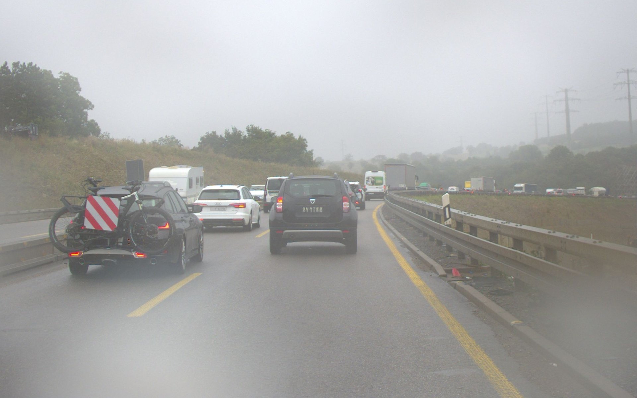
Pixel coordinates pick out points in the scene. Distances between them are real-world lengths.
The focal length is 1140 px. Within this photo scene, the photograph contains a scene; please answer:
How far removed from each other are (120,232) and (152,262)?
0.63 metres

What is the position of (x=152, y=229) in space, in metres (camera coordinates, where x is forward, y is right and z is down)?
(16.51, -2.38, 0.49)

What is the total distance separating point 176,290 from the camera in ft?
53.8

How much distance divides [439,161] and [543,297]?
7.39 m

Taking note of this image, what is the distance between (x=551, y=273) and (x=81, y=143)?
7984 millimetres

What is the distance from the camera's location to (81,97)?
16.3 meters

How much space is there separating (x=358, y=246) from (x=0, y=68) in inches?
344

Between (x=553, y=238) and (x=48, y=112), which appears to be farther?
(x=48, y=112)

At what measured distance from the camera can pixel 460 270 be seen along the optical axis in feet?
65.7

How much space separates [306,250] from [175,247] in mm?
6159

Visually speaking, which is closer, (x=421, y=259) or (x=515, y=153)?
(x=515, y=153)

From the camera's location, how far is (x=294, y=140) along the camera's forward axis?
22370 mm

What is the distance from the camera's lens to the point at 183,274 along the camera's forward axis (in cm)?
1662

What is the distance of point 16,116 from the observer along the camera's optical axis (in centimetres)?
1607

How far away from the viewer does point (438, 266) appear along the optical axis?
19835mm

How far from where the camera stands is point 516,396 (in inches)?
319

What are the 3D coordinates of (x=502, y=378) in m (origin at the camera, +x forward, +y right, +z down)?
(8.80, 1.44, 1.41)

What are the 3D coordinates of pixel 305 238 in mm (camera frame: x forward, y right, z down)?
(22460, -220, 862)

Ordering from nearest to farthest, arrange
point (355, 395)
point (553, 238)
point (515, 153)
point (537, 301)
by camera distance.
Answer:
point (355, 395)
point (553, 238)
point (537, 301)
point (515, 153)

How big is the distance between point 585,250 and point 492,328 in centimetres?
141

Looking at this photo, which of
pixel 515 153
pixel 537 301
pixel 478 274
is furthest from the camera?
pixel 515 153

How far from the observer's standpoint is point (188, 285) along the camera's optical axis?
16463mm

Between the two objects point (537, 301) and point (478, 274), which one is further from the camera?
point (478, 274)
